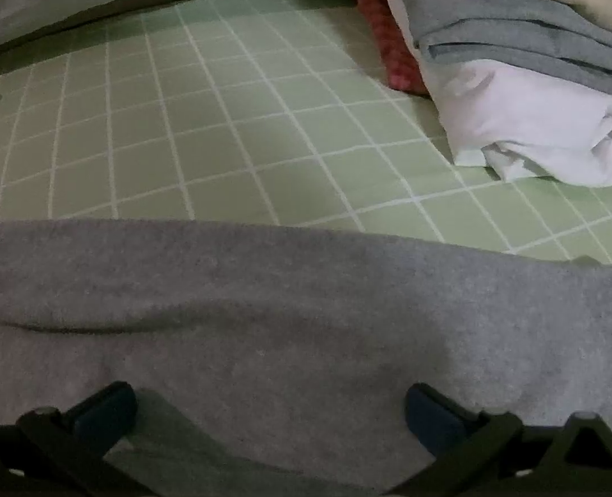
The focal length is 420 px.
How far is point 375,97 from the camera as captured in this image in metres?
0.278

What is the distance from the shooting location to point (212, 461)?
0.425 feet

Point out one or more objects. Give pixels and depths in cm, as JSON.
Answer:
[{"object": "sheet", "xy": [208, 119], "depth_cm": 24.9}]

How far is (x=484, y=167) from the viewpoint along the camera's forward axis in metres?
0.243

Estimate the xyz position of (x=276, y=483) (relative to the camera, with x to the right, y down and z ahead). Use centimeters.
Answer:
(-0.9, 8.0, 12.7)

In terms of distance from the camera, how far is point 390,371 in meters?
0.158

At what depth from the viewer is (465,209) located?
219mm

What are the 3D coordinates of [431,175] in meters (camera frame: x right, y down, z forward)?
(0.072, -0.043, 0.232)

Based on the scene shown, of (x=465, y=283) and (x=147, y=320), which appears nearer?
(x=147, y=320)

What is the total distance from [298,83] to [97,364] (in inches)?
8.89

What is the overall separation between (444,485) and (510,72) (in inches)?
9.07

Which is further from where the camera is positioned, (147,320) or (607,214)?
(607,214)

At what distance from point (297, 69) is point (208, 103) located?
0.260ft

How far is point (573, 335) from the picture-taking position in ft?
0.569

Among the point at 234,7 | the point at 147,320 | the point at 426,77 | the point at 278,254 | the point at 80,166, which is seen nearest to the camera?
the point at 147,320

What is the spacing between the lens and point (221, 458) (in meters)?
0.131

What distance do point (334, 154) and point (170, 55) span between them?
17.8 centimetres

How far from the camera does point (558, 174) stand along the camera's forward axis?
0.736 ft
